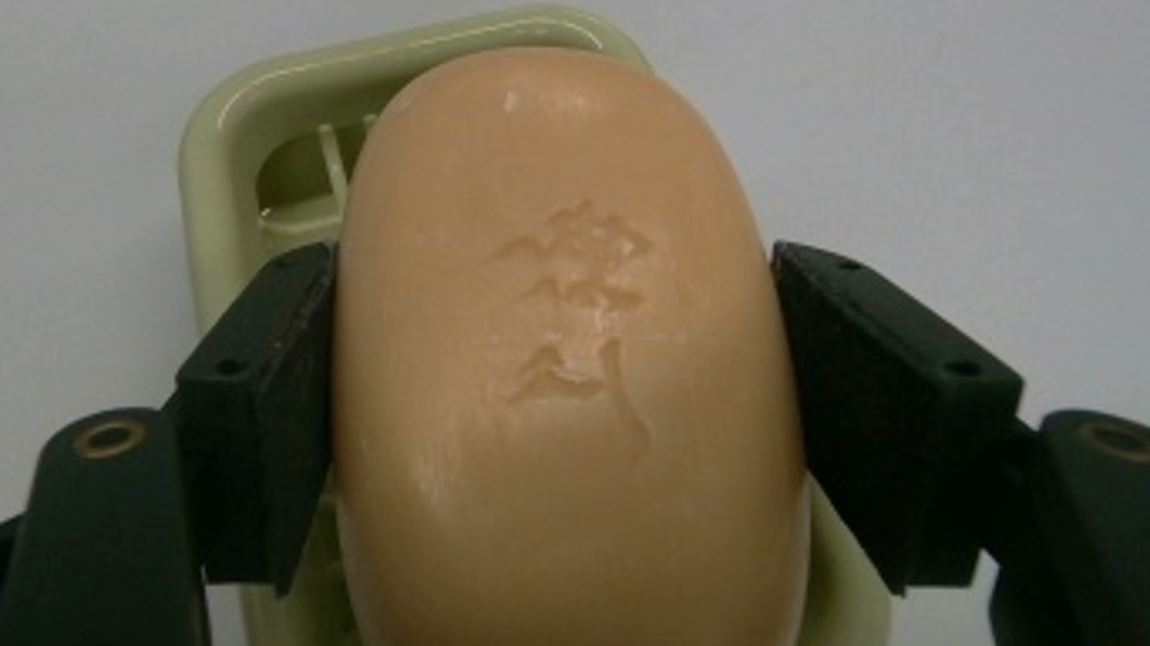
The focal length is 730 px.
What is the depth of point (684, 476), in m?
0.071
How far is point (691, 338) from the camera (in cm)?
7.7
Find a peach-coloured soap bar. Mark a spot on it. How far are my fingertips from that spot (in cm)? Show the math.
Where the fingertips would meet: pixel (543, 301), depth ~ 11.4 cm
Peach-coloured soap bar: pixel (573, 496), depth ~ 6.9 cm
Ahead = object depth - fingertip depth = 6.9 - 11.4 = -4.5 cm
Right of the fingertips ~ -0.1 cm
Down from the fingertips ~ 1.6 cm
Total distance = sqrt(ahead**2 + right**2 + down**2) = sqrt((-4.5)**2 + (-0.1)**2 + 1.6**2) = 4.8 cm
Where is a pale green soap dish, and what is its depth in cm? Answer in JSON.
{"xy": [274, 132], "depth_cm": 13.3}
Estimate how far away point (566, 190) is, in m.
0.083
